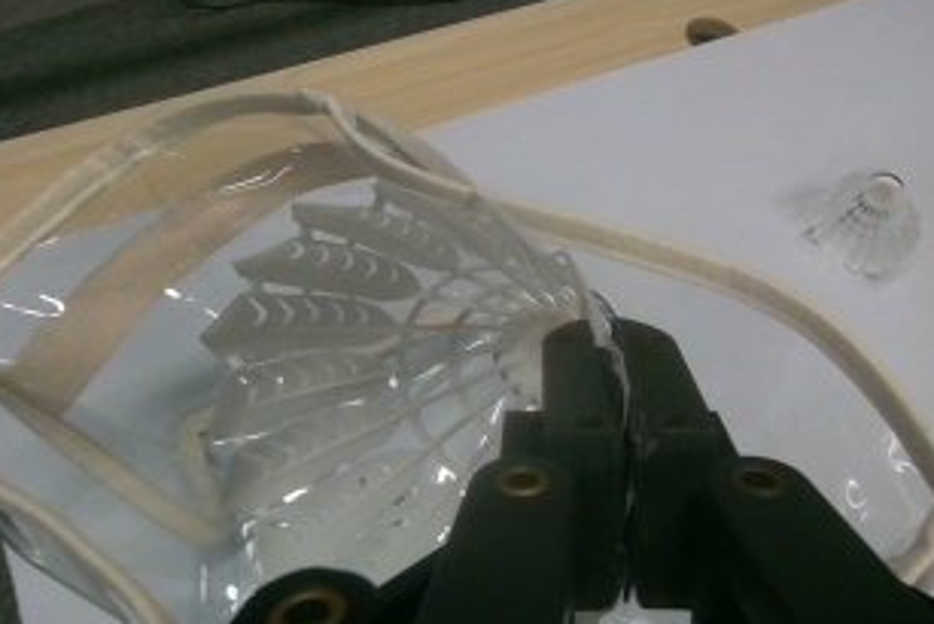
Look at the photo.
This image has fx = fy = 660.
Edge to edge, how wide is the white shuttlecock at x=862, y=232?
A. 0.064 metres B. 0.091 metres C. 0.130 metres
A
